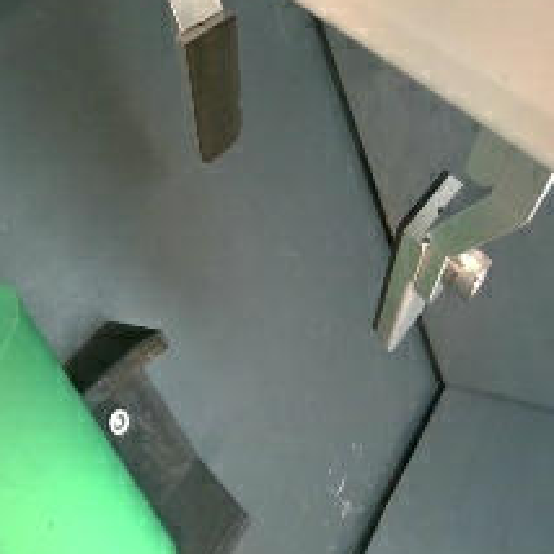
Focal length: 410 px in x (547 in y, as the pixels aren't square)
- Please give distance of the spot at 63,431 from the spot at 500,397. (in cm) Round it. Answer in JSON.
- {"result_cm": 38}
- what depth is the spot at 498,428 at
(in cm) Round it. Answer in JSON.
- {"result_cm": 36}
- Pick the nearer of the spot at 63,431 and the spot at 500,397. Answer in JSON.
- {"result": "spot at 63,431"}
